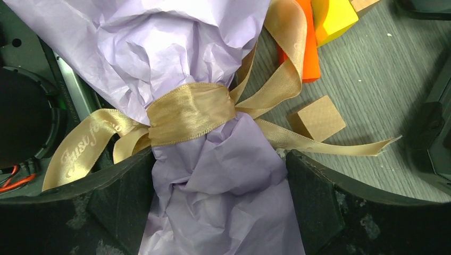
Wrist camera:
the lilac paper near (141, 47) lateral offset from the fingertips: left 36 mm
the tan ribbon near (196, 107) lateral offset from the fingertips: left 11 mm
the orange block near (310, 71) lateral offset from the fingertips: right 62 mm
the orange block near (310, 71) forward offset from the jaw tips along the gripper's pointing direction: 52 mm
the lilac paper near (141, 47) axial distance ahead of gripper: 12 mm
